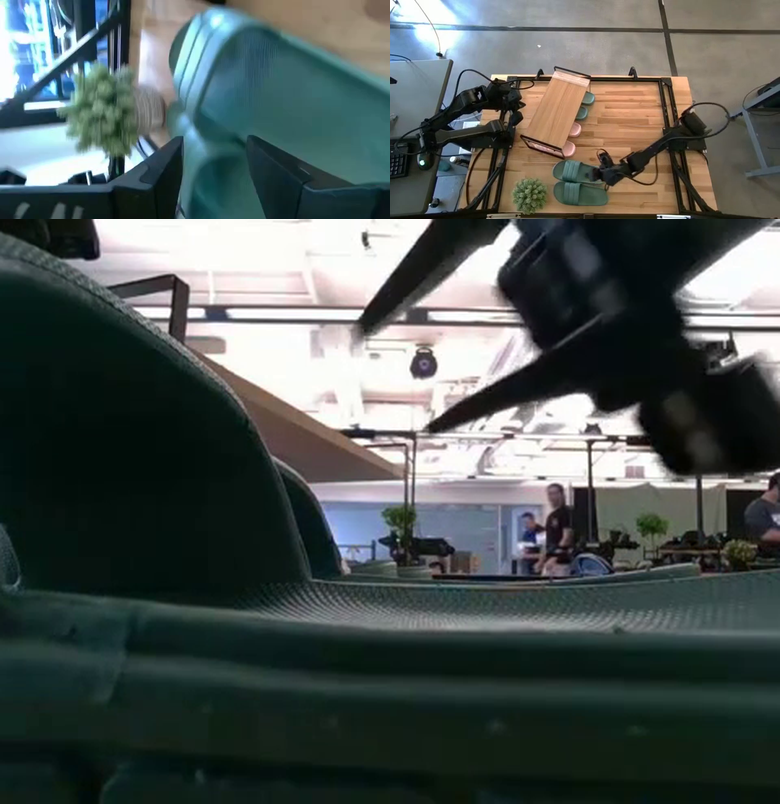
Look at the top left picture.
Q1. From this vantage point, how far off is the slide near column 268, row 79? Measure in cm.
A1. 15.5 centimetres.

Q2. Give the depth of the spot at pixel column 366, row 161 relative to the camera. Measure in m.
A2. 0.126 metres.

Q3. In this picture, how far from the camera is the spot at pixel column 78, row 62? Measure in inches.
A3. 16.1 inches.

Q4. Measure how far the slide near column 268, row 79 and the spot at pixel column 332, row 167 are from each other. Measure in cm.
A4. 7.8 centimetres.

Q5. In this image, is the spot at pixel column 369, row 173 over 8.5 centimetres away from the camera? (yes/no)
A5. Yes.

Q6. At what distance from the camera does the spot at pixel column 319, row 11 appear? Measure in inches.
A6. 5.6 inches.

